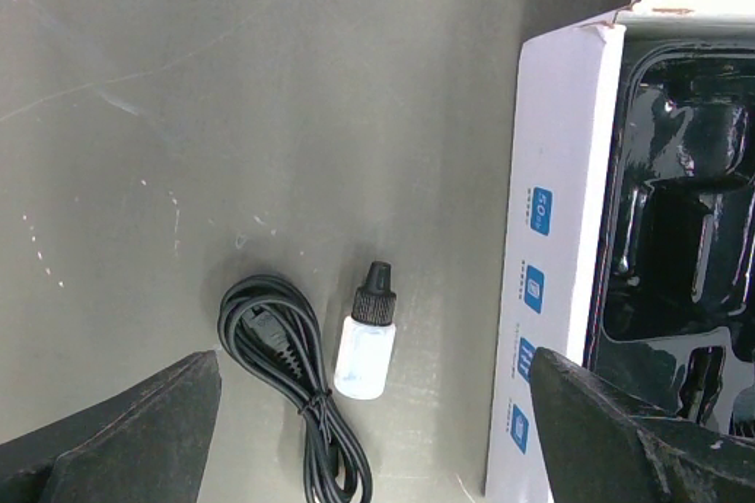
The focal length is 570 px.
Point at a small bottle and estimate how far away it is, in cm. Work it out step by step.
Location: (366, 346)
Endpoints: (355, 397), (382, 262)
Span in the image = √((382 − 355)² + (397 − 262)²) = 138 px
Actual span ≈ 5.4 cm
Distance from the camera = focal length × actual span ÷ span in the image = 570 × 5.4 ÷ 138 = 22.3 cm
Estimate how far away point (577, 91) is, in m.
0.17
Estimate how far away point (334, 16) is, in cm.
19.9
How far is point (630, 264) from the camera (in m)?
0.24
